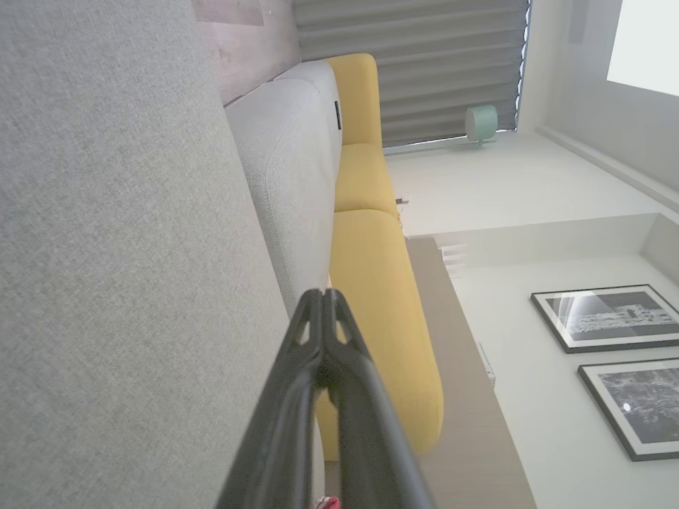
please estimate depth for the yellow sofa at column 377, row 304
Say it as you would aloud. If something is missing from the image, reply "skip".
Answer:
one hundred fourteen centimetres
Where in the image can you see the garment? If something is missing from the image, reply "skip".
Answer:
skip
What distance separates the spot at column 539, row 199 from the spot at column 177, row 343? Say it as you would aloud.
Answer:
two hundred sixty-two centimetres
For this image, determine the depth of the spot at column 466, row 298. Say it as you would aloud.
Answer:
one hundred ninety-six centimetres
